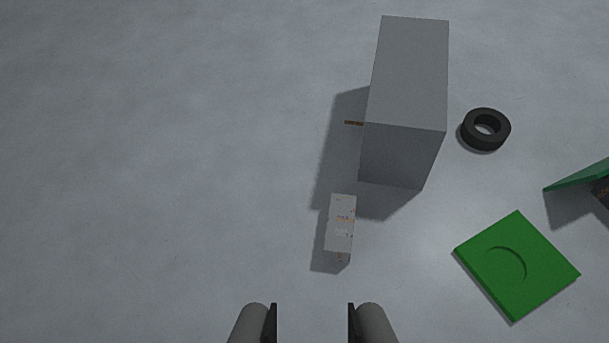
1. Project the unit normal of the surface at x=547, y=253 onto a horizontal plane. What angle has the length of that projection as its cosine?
About 90 degrees
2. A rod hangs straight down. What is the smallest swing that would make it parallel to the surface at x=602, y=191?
About 0 degrees
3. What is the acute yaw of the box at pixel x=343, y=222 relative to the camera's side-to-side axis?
About 81 degrees
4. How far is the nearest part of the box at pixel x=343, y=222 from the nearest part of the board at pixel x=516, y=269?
About 4 inches
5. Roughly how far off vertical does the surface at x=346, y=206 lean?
About 90 degrees
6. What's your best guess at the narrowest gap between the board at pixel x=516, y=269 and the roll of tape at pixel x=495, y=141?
About 3 inches
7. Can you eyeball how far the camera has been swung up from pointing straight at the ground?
About 32 degrees
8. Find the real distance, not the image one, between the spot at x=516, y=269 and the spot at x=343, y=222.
About 7 inches
